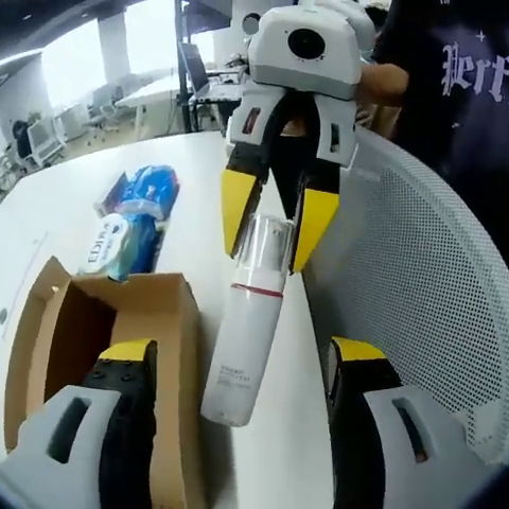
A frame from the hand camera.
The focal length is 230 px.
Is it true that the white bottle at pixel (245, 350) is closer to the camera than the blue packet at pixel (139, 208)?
Yes

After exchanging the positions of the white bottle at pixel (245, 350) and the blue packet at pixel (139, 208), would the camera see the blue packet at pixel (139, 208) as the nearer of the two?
Yes

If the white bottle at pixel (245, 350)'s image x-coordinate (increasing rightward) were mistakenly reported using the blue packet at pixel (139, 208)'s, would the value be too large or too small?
Too small

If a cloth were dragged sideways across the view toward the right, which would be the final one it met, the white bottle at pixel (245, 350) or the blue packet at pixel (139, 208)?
The white bottle

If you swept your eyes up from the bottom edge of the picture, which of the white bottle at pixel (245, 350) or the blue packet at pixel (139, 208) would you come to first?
The white bottle

